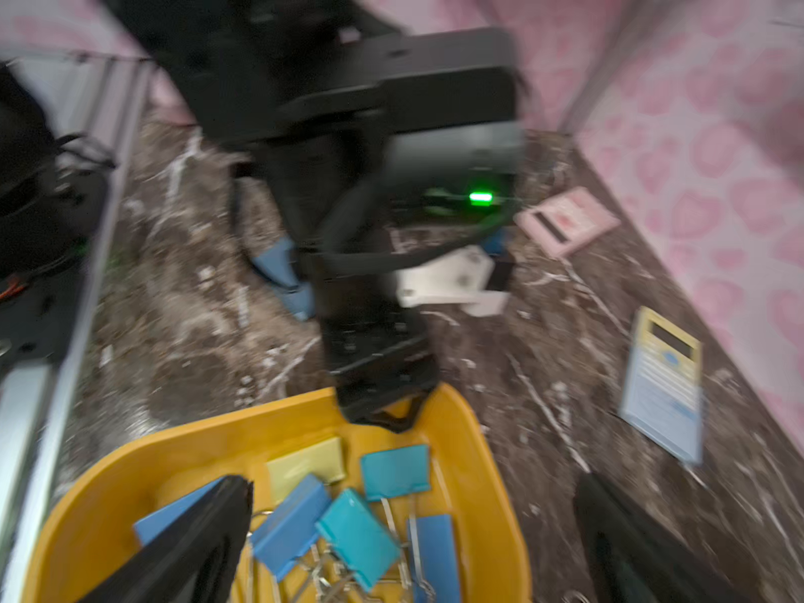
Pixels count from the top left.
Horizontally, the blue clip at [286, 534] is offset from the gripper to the left.
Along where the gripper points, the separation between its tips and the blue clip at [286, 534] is 7 centimeters.
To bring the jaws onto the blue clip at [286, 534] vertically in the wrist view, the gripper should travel 13 centimeters down.
